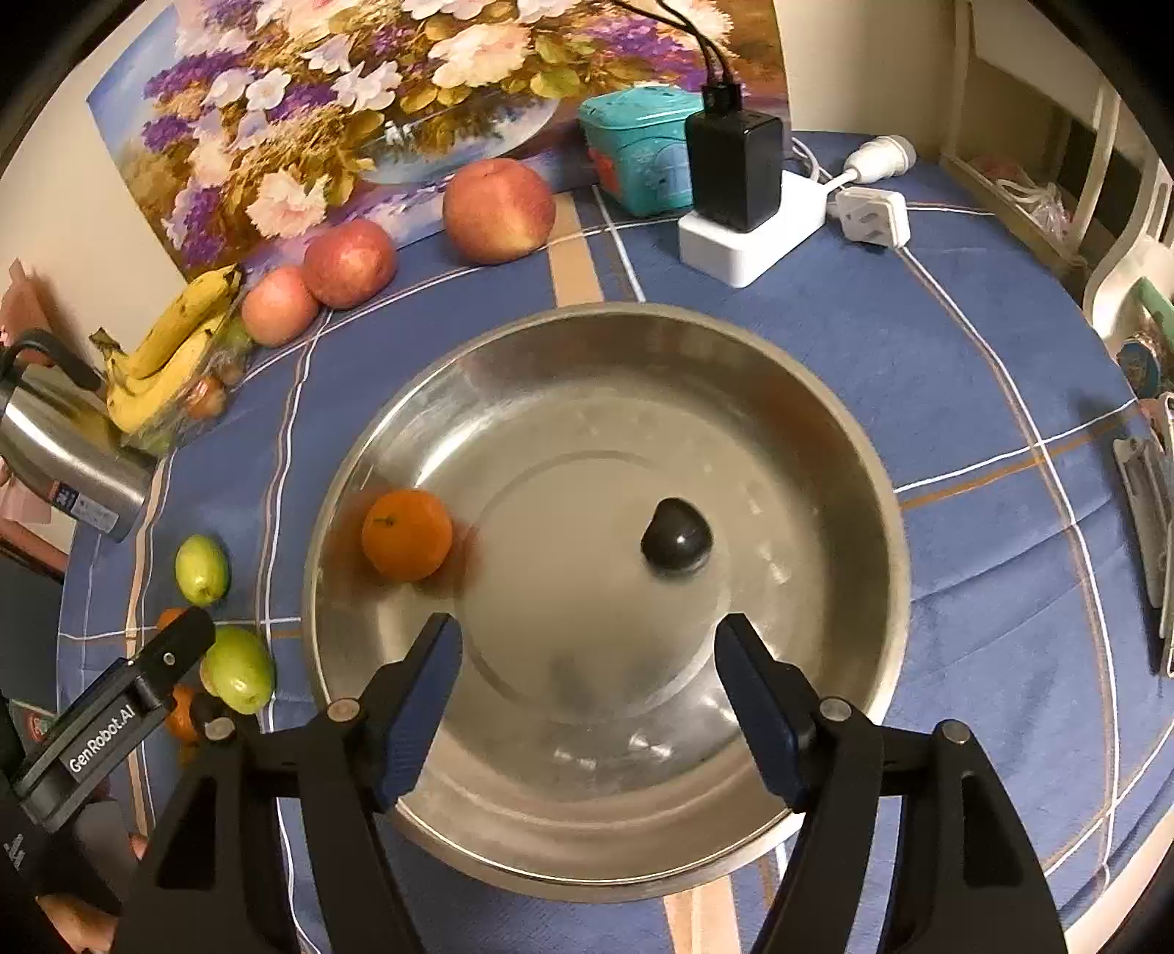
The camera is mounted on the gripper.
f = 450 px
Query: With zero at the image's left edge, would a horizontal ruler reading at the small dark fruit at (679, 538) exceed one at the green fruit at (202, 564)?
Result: Yes.
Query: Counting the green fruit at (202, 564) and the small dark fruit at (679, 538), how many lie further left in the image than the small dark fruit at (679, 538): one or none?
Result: One.
